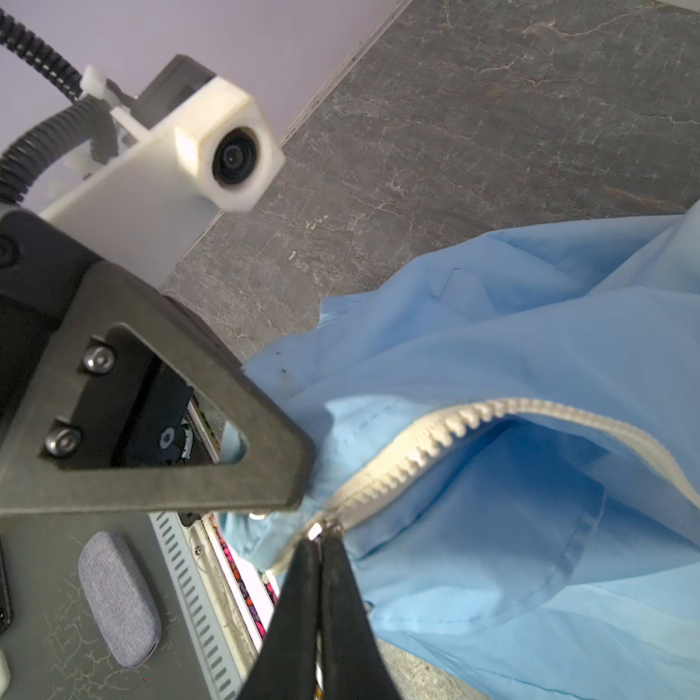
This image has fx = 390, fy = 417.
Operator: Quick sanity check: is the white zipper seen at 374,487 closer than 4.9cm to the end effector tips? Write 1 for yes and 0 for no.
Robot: 1
